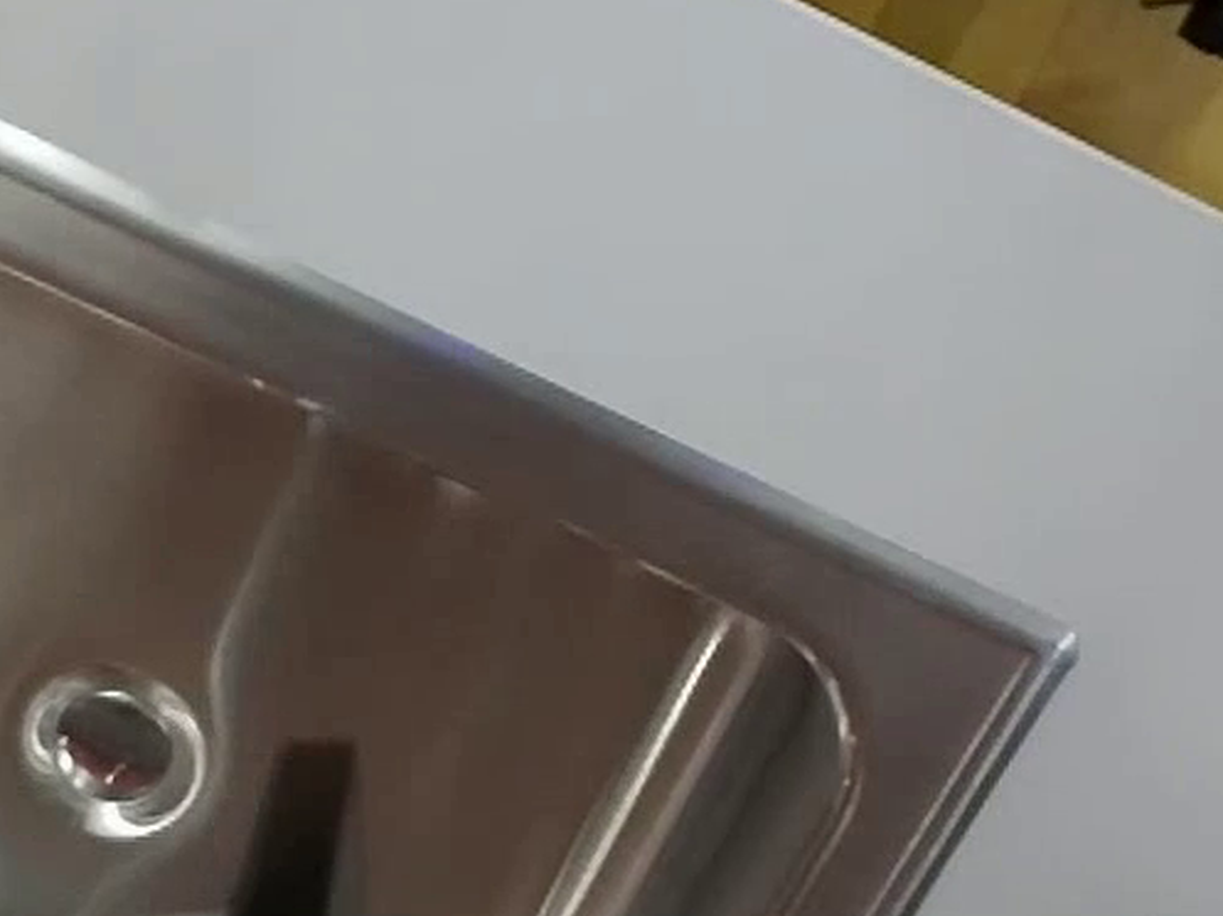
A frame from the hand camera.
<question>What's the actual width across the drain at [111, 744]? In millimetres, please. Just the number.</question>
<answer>66</answer>
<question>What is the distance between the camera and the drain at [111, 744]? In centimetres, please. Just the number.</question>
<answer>65.0</answer>
